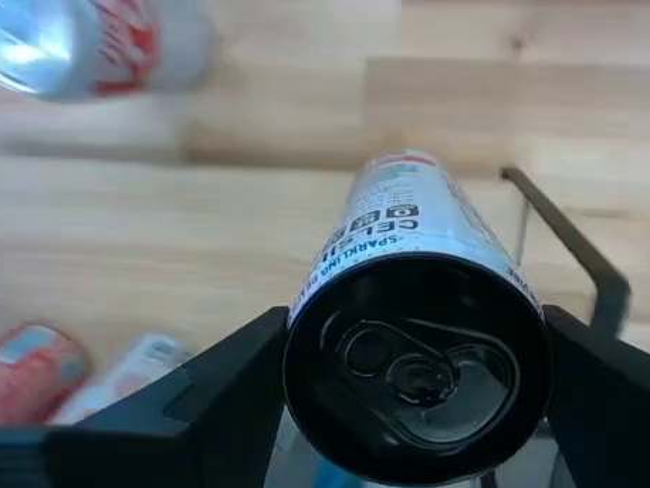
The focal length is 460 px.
To carry the black-topped can at (417, 362) over to the red can at (4, 389), should the arm head toward the right side of the frame?
Answer: No.
Measuring horizontal pixel position from the image's left edge, is the black-topped can at (417, 362) farther from that edge than the Diet Coke can at (68, 50)?
Answer: Yes.
Would the black-topped can at (417, 362) need a longer hook than the red can at (4, 389) to pull it in to the camera?
Answer: No.
Were the photo printed and hung upside down on a wall, which of the Diet Coke can at (68, 50) or the black-topped can at (417, 362) would be seen nearer the floor?
Answer: The Diet Coke can.
